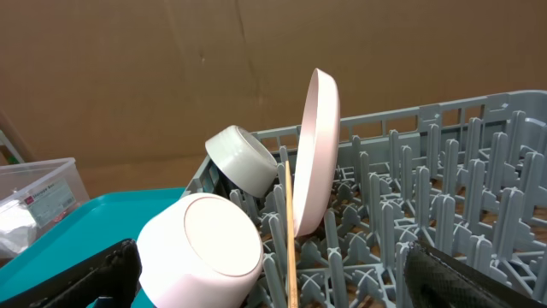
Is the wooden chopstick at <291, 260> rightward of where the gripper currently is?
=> Yes.
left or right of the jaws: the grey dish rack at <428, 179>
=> Right.
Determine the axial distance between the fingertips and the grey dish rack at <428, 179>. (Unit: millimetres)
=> 185 mm.
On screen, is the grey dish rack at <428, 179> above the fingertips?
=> Yes.
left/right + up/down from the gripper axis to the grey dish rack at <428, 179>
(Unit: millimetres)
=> Right: 167 mm, down: 77 mm.
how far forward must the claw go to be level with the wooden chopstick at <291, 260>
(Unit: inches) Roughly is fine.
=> 5 in.
